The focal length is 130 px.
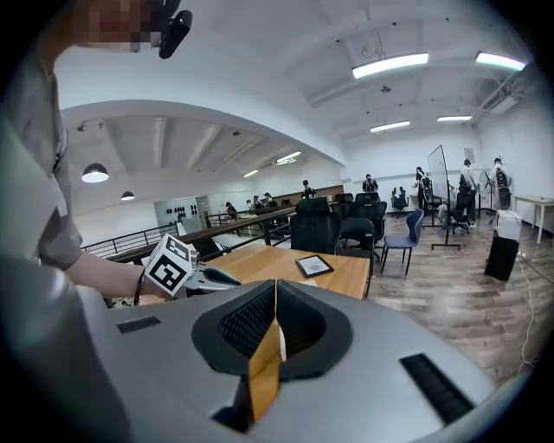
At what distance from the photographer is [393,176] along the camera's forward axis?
362.9 centimetres

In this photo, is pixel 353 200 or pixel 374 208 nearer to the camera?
pixel 374 208

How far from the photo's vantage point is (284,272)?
674 mm

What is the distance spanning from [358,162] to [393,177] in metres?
1.38

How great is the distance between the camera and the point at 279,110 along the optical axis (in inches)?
67.08

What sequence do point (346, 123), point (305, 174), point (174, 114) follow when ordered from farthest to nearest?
1. point (305, 174)
2. point (346, 123)
3. point (174, 114)

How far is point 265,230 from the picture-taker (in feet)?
4.94

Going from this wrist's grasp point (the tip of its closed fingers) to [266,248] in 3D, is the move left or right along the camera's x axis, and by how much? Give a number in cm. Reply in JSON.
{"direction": "left", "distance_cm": 9.8}

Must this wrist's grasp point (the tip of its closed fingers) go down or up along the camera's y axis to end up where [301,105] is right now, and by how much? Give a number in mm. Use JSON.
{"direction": "up", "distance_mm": 2397}

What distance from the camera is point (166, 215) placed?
187.88 inches

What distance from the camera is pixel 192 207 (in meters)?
5.49

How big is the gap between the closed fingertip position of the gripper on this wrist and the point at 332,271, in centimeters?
60.2

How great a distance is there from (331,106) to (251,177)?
4216mm

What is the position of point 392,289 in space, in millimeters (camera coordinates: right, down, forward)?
(1282, 813, 1092)

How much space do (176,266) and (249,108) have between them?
1803mm

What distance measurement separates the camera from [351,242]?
261.2cm

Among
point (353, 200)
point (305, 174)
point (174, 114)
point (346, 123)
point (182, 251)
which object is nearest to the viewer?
point (182, 251)

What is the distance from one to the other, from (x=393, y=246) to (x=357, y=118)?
4.06 metres

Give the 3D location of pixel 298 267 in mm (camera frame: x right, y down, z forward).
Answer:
(107, 279, 695)

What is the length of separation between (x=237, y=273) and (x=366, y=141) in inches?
219.21

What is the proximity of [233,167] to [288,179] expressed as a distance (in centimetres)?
258.1

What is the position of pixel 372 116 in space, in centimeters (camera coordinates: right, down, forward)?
(286.3, -309.9, 289.0)

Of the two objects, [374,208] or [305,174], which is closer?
[374,208]

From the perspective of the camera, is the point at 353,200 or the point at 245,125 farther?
the point at 353,200

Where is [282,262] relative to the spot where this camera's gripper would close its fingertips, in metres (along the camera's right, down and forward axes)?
(0.030, 0.226, 0.679)

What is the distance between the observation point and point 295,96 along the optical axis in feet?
6.93

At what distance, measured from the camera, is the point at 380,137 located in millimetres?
3490
